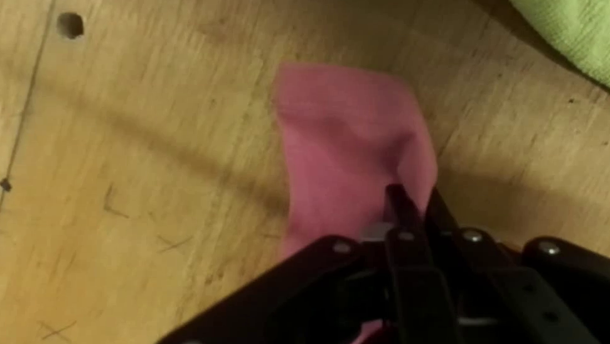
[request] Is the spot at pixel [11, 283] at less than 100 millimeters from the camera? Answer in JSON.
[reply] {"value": false}
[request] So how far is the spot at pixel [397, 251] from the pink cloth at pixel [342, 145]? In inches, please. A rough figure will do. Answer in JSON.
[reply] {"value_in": 2}
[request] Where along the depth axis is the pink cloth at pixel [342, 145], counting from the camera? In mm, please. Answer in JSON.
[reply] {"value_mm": 168}
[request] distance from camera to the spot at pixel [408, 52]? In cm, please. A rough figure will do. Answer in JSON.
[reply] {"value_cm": 16}
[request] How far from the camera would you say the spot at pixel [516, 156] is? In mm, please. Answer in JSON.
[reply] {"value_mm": 168}
